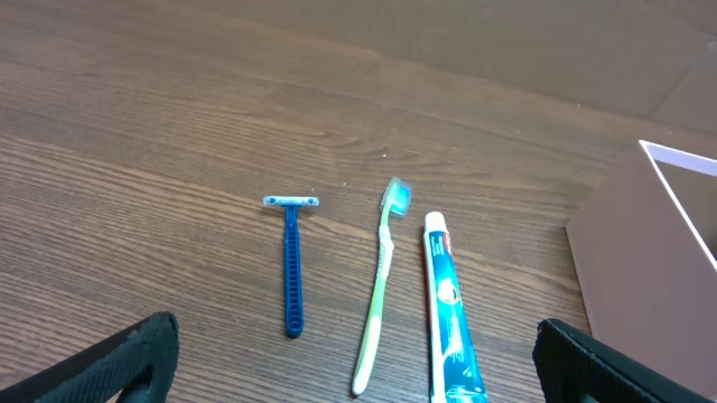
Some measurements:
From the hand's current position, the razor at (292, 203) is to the left.
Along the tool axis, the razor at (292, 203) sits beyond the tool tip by 19.1 centimetres.
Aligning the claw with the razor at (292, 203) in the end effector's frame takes 5.3 centimetres to the left and 5.7 centimetres down.
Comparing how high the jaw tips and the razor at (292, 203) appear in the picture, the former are lower.
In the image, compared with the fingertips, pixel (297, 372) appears lower.
